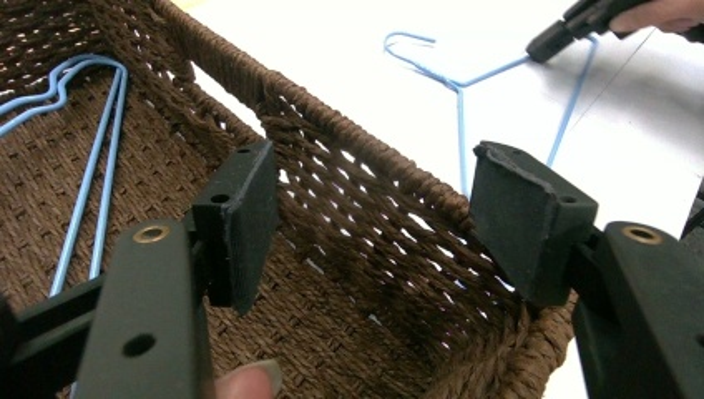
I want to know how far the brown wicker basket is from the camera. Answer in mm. About 184 millimetres
